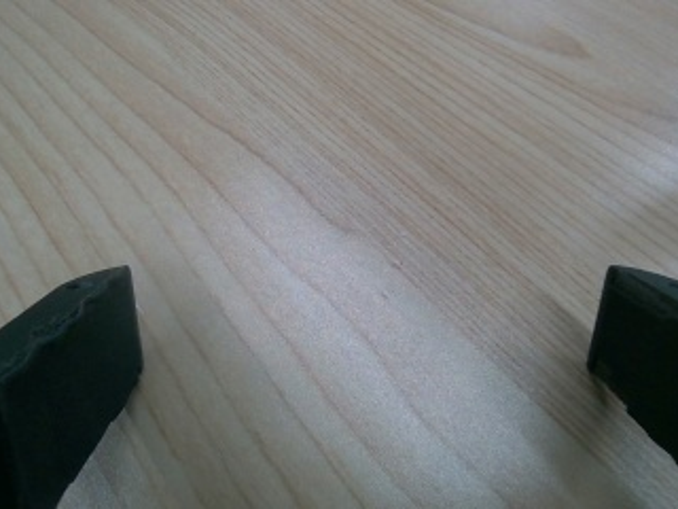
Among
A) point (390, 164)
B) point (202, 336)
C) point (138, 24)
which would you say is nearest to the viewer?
point (202, 336)

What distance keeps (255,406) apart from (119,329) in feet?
0.10

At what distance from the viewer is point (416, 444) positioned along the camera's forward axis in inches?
3.44

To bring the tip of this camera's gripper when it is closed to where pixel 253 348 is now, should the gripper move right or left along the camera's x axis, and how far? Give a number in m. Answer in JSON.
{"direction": "left", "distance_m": 0.023}

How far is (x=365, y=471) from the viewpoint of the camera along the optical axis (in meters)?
0.09

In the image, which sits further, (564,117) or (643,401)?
(564,117)

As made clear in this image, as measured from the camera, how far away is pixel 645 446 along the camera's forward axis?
0.289 ft

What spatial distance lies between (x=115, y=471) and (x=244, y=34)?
12.1cm

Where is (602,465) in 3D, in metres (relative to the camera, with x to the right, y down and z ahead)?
(0.049, 0.039, 0.087)

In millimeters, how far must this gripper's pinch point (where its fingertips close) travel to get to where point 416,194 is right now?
25

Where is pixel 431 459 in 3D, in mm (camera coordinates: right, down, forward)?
(17, 38, 86)

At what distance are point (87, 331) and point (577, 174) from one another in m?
0.11

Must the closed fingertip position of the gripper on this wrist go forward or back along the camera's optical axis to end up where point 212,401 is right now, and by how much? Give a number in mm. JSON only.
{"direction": "back", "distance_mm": 22}

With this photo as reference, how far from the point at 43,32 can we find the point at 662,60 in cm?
18.6

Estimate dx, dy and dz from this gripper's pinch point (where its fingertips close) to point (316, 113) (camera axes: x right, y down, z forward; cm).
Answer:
(-1.1, -4.5, 1.2)

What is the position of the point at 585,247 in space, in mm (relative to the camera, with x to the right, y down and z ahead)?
(57, -2, 108)

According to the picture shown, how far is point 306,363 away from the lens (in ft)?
0.31

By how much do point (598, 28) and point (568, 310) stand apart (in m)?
0.10

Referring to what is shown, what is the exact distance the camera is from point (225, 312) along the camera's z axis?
99 millimetres

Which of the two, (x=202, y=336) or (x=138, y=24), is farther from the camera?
(x=138, y=24)

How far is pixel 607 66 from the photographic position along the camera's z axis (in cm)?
13.5

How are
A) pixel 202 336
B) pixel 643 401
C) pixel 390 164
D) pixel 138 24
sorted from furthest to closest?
pixel 138 24 → pixel 390 164 → pixel 202 336 → pixel 643 401

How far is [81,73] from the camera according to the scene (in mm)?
131

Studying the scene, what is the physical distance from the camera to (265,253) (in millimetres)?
105

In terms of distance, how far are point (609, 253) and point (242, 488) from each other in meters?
0.09

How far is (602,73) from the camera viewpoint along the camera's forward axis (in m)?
0.13
